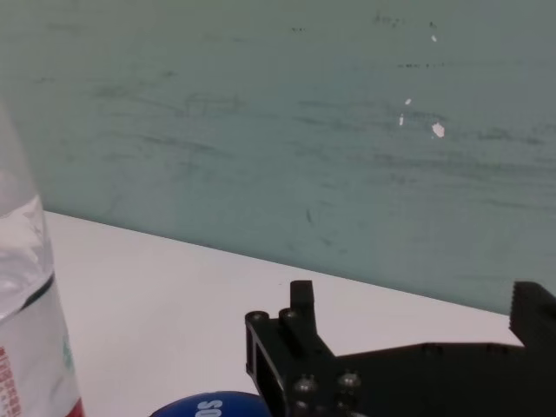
### How far does point (197, 327) lie from the point of view of this shot? Answer in a sentence.
Point (197, 327) has a depth from the camera of 14.4 inches.

### Not the pixel distance, the real one: how far is point (431, 377) from point (219, 239)? Answer in a sentence.
Taking depth into account, point (431, 377) and point (219, 239) are 15.8 inches apart.

### Which is farther out, point (70, 187) or point (457, 379)? Answer in a sentence.
From the camera's viewpoint, the farther of point (70, 187) and point (457, 379) is point (70, 187).

### Find the difference in distance from the camera, point (219, 239) versus point (18, 170). Answer in a sentence.
Subtracting the depth of point (18, 170) from that of point (219, 239) gives 14.5 inches.

